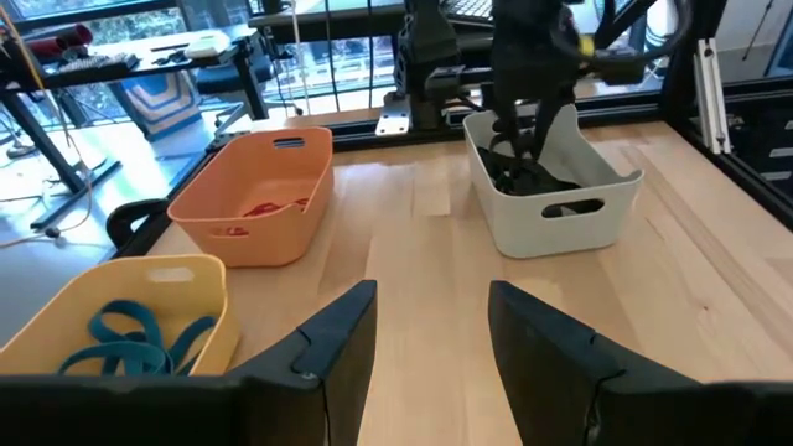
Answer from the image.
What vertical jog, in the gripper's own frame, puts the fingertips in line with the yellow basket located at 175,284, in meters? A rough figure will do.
0.12 m down
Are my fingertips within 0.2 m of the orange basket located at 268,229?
no
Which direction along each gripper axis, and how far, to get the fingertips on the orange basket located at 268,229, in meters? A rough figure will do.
0.14 m left; 0.09 m down; 0.28 m forward
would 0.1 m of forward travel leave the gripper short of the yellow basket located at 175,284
yes
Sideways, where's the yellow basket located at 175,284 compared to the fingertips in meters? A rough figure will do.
0.22 m left
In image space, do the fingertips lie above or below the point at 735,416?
above
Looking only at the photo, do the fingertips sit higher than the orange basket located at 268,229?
no
